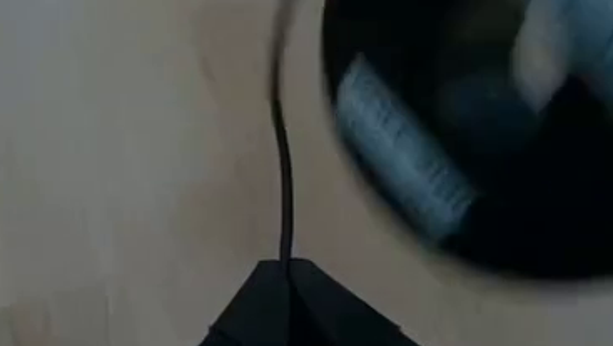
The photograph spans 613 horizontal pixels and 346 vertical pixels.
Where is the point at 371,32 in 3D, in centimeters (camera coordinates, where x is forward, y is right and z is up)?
(9.2, 1.0, 2.3)

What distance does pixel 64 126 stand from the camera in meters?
0.179

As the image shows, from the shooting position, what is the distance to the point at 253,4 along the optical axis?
20.5 cm

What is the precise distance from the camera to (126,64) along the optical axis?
0.191m

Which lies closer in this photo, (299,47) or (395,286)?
(395,286)

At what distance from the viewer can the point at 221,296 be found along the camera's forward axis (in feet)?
0.513

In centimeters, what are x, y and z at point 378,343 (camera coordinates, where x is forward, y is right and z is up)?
(7.2, 0.9, -2.2)

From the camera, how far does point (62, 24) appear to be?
0.651 feet

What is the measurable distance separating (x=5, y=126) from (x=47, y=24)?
0.046 meters

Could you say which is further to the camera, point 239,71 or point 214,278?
point 239,71

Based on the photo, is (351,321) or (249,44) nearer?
(351,321)

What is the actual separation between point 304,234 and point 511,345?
6.4 centimetres

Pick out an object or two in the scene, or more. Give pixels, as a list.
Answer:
- thin cord [284, 173]

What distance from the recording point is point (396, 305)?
15.8 cm

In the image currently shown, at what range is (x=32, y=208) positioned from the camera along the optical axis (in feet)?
0.543

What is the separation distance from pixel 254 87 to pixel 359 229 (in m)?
0.061

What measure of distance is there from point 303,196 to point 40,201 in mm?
85

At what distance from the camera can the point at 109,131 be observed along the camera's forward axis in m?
0.179
